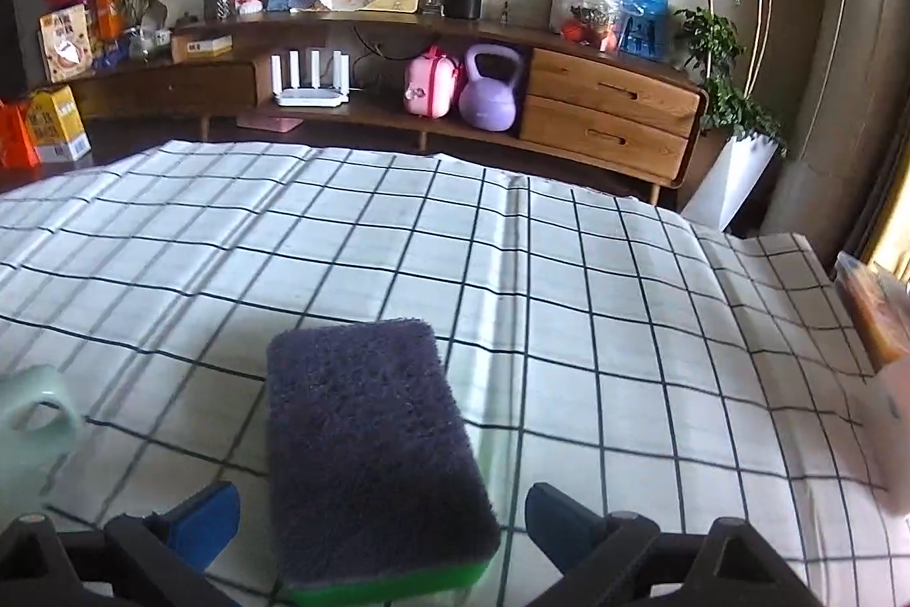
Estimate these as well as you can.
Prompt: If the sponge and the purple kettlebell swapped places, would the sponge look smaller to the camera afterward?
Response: yes

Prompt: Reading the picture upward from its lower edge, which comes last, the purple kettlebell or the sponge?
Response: the purple kettlebell

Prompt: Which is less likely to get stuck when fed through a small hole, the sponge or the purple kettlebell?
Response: the sponge

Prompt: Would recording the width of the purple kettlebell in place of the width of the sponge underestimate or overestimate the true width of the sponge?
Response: overestimate

